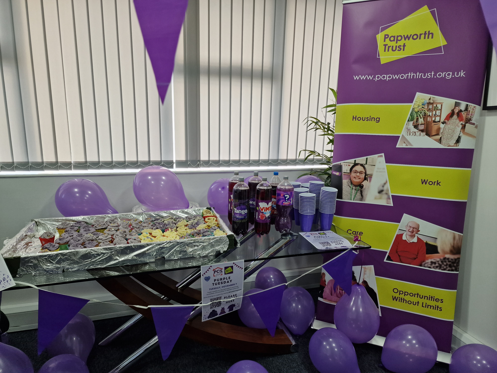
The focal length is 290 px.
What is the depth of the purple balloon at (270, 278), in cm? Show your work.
Opposite edges: (255, 287), (285, 277)
True size ≈ 23.3 cm
Size in the image = √((285 - 255)² + (287 - 277)²) = 32 px
Depth = focal length · true size / size in the image = 290 · 23.3 / 32 = 211.2 cm
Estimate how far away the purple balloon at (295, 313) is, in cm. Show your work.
Opposite edges: (297, 286), (297, 335)
True size ≈ 31.7 cm
Size in the image = 335 - 286 = 49 px
Depth = focal length · true size / size in the image = 290 · 31.7 / 49 = 187.6 cm
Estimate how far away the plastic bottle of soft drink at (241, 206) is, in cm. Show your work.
Opposite edges: (241, 176), (241, 234)
True size ≈ 29.1 cm
Size in the image = 234 - 176 = 58 px
Depth = focal length · true size / size in the image = 290 · 29.1 / 58 = 145.5 cm
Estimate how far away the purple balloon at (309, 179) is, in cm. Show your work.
Opposite edges: (295, 181), (319, 178)
True size ≈ 17.8 cm
Size in the image = √((319 - 295)² + (181 - 178)²) = 24 px
Depth = focal length · true size / size in the image = 290 · 17.8 / 24 = 215.1 cm
